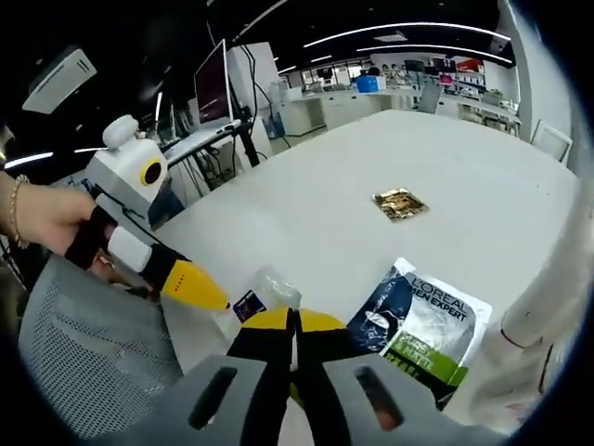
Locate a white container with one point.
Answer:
[548,297]

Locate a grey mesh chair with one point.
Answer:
(83, 362)

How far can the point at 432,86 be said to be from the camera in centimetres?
118.0

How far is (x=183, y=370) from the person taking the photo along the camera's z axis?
0.126 m

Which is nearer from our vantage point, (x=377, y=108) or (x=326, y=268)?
(x=326, y=268)

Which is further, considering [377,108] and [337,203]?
[377,108]

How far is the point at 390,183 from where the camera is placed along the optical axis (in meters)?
0.285

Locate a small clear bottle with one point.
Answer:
[267,290]

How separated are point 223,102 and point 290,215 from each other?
0.378 meters

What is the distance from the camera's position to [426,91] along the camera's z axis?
128.8 centimetres

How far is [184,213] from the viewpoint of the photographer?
401 millimetres

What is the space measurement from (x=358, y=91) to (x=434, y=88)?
120.3cm

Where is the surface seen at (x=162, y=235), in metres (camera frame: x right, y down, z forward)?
(-0.283, 0.028, 0.349)

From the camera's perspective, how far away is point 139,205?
14.4cm

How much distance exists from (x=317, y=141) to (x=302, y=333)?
560mm

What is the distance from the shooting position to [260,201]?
1.122 ft

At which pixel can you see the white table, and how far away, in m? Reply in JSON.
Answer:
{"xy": [306, 195], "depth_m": 0.318}

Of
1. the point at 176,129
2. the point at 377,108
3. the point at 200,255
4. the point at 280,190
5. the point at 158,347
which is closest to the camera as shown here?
the point at 158,347

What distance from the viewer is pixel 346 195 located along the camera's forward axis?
0.289 m

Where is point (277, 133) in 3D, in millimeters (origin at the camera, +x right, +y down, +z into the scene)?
(-362, -1768, 3592)

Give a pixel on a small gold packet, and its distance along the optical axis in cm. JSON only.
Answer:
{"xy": [399, 204], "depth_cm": 23.9}

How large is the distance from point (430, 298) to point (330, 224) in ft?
0.494
